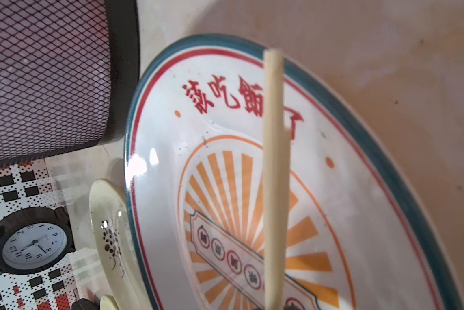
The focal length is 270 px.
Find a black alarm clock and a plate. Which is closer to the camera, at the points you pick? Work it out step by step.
Black alarm clock: at (29, 242), depth ≈ 46.9 cm
Plate: at (126, 294), depth ≈ 30.1 cm
Compare the depths: 30.1 < 46.9
Answer: plate
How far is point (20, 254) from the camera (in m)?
0.462
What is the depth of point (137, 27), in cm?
17.9
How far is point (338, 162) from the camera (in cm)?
8.0
